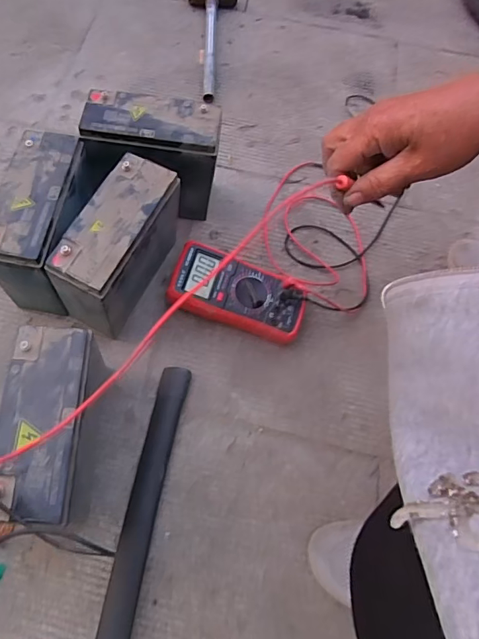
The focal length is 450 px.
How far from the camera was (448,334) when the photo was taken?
0.250 metres

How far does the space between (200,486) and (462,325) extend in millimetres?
407

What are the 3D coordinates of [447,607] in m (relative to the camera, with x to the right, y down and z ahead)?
(0.069, 0.098, 0.182)

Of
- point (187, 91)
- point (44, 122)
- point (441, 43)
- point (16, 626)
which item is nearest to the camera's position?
point (16, 626)

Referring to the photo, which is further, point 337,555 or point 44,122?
point 44,122

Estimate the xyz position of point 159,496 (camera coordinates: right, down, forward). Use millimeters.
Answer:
(-103, 206, 553)

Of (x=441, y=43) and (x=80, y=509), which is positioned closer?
(x=80, y=509)

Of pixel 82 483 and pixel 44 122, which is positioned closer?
pixel 82 483

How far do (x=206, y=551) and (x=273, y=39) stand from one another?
34.42 inches

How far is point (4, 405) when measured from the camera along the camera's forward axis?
403 mm

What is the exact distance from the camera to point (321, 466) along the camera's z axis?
602mm

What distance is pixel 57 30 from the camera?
784 mm

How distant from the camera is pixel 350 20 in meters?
0.909

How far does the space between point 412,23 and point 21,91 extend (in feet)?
2.625

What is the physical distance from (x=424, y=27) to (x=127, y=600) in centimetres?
111.9

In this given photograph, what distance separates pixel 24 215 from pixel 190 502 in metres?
0.384

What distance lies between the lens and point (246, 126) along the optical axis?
767 millimetres

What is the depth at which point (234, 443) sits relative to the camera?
1.933 ft

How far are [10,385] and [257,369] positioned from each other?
1.052 ft

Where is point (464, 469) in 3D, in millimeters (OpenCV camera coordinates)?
(93, 62, 220)

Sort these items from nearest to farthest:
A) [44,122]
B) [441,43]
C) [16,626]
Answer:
[16,626] < [44,122] < [441,43]

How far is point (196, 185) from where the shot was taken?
0.596 m

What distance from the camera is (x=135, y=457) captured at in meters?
0.566
